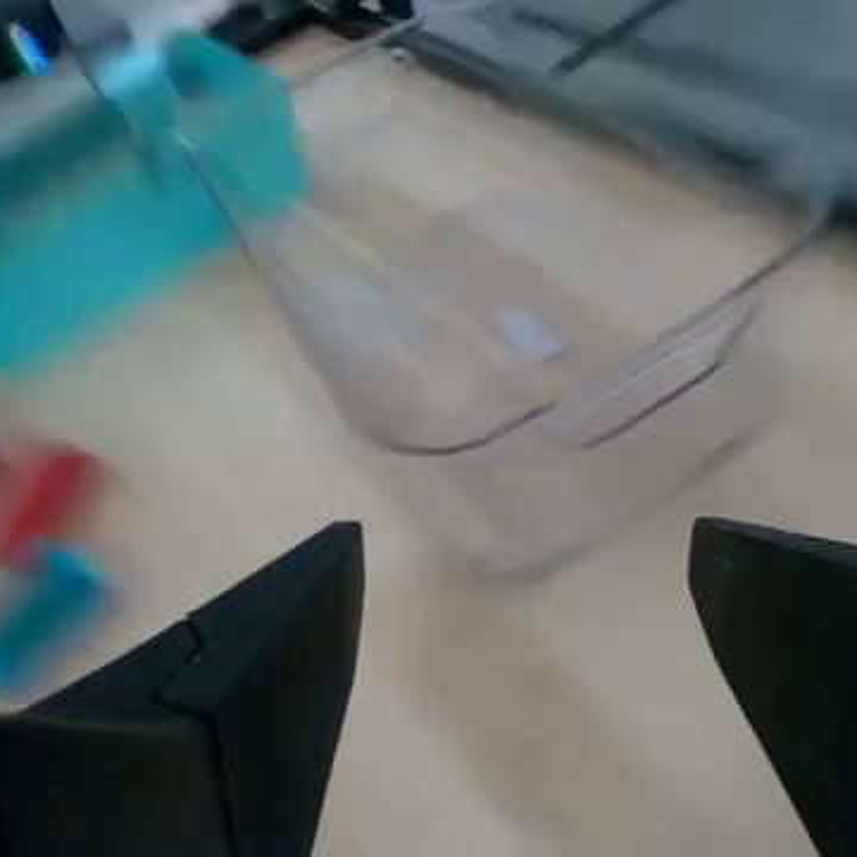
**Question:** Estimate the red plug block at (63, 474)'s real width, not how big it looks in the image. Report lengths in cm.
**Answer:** 2.8 cm

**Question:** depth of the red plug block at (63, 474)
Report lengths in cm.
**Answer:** 37.9 cm

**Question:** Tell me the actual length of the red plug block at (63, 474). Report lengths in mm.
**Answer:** 63 mm

